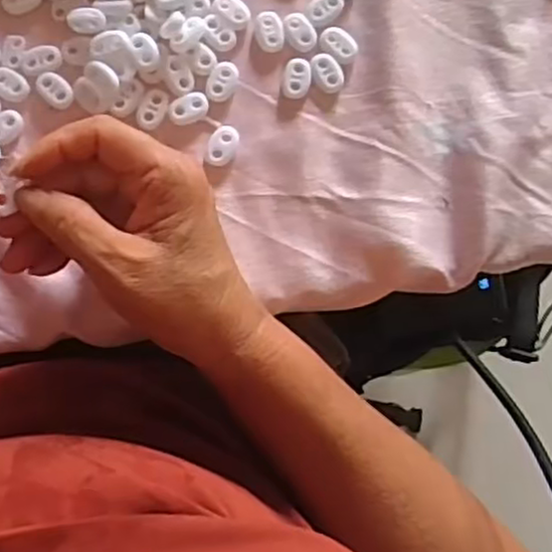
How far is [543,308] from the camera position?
2.254ft

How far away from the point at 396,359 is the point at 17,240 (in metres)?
0.45

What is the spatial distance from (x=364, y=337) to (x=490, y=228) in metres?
0.31

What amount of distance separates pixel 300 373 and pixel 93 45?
199 mm

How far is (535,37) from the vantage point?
388mm

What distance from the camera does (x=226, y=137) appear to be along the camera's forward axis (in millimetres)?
372

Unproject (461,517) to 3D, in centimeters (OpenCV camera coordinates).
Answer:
(8.7, 11.4, 35.7)

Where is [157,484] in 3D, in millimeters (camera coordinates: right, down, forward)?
(-49, 84, 292)

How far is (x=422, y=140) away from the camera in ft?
1.26

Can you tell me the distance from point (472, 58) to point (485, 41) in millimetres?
13

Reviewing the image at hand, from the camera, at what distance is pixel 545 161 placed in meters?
0.39

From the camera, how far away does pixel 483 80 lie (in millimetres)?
387

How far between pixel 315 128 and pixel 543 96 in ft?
0.41

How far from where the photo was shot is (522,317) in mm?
669

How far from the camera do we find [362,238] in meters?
0.37

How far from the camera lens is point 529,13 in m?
0.39

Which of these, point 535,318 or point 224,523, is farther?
point 535,318

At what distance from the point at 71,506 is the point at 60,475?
1.4 centimetres

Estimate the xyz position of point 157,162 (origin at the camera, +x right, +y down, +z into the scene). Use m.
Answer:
(-0.052, -0.050, 0.301)

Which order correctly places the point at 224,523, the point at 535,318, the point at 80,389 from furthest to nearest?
the point at 535,318, the point at 80,389, the point at 224,523

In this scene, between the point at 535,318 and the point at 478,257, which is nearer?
the point at 478,257

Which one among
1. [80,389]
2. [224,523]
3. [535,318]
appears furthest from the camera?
[535,318]

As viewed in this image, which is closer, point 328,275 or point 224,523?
point 224,523
